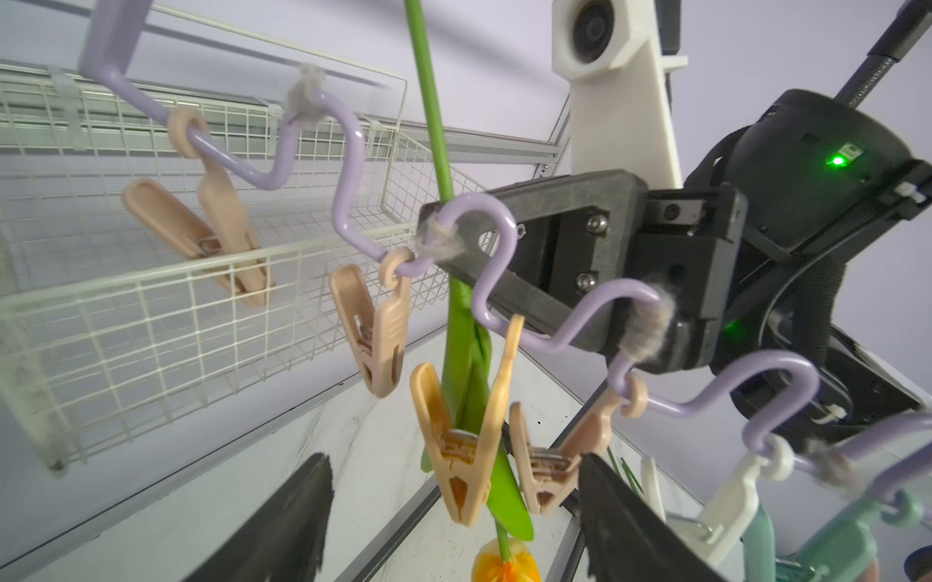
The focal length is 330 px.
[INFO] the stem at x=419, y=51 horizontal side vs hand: left
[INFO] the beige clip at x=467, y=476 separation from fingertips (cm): 1.5
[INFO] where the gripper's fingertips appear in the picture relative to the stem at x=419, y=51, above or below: below
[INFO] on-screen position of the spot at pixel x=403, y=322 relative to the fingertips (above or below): above
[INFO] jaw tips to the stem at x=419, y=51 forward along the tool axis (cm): 4.5
